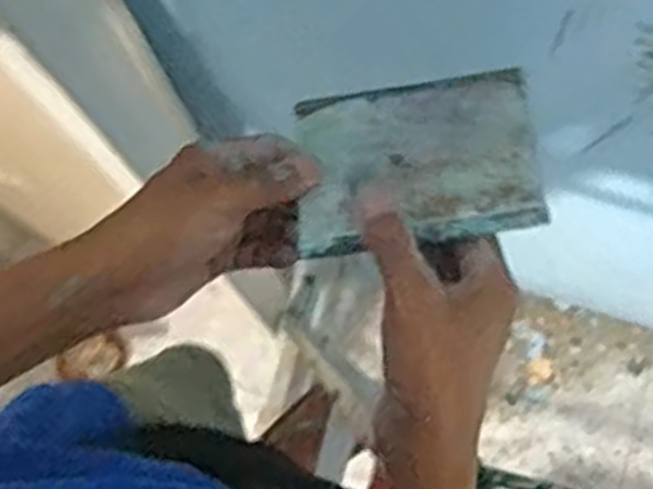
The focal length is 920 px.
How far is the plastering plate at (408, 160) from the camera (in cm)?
45.6
